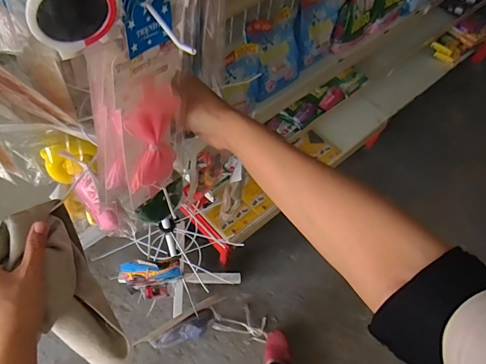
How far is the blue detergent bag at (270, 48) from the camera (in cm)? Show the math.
Edge pixels: (254, 19), (270, 96)
Real size: about 19.2 cm
Size in pixels = sqrt((270 - 254)^2 + (96 - 19)^2) = 79 px
Focal length: about 370 px
Distance from the camera = focal length * real size / size in pixels = 370 * 19.2 / 79 = 89.9 cm
